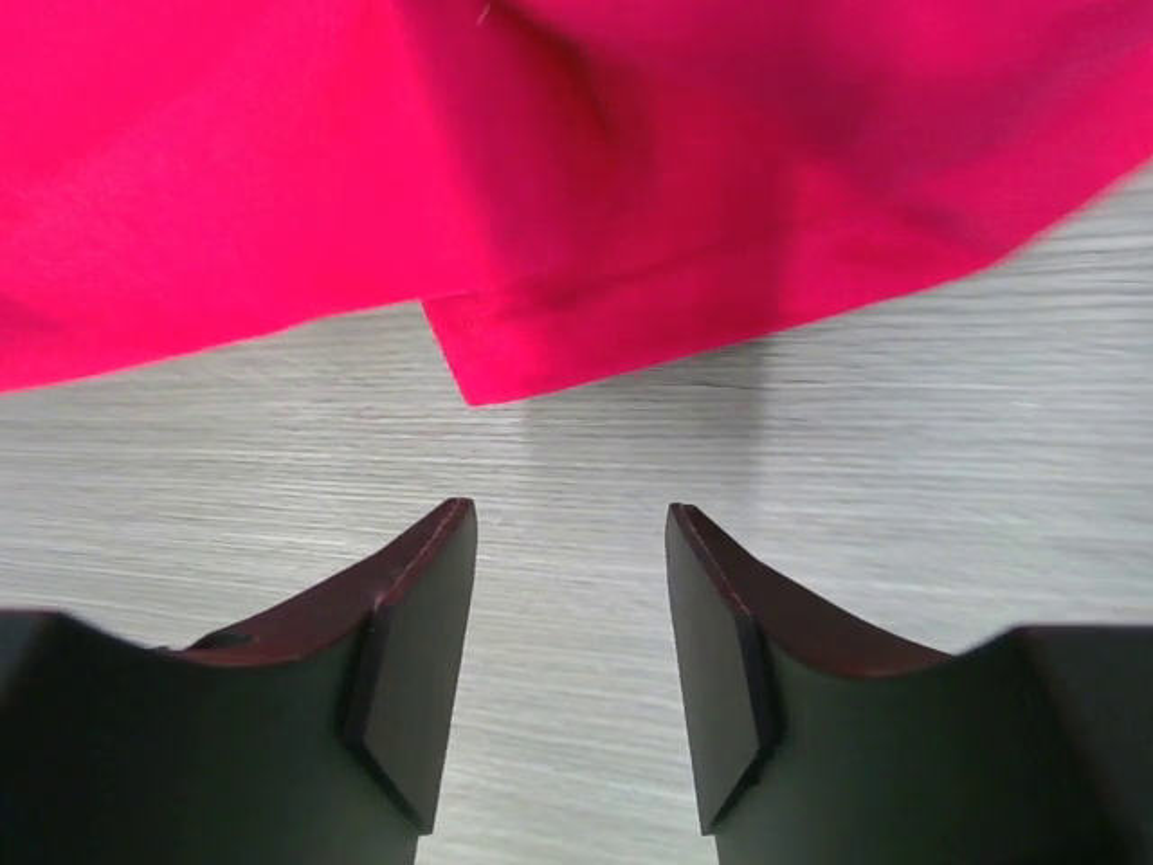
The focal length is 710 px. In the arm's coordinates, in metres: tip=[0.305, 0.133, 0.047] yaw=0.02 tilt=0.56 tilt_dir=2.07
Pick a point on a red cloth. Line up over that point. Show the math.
Red cloth: at (609, 188)
Spot straight below the gripper: (606, 453)
Offset right in the image ~ 0.000 m
Offset up in the image ~ 0.065 m
Image right, in the arm's axes = (cos(yaw), sin(yaw)) = (cos(0.02), sin(0.02)) = (1.000, 0.020)
Image up, in the arm's axes = (-sin(yaw), cos(yaw)) = (-0.020, 1.000)
Move = offset right * image right + offset up * image up = 0.000 * (1.000, 0.020) + 0.065 * (-0.020, 1.000) = (-0.001, 0.065) m
Goal = tip + move = (0.305, 0.133) + (-0.001, 0.065) = (0.304, 0.198) m
Distance to move = sqrt((-0.001)**2 + 0.065**2) = 0.065 m
Lined up to begin with (within 0.02 m)? 0.065 >= 0.02, so no
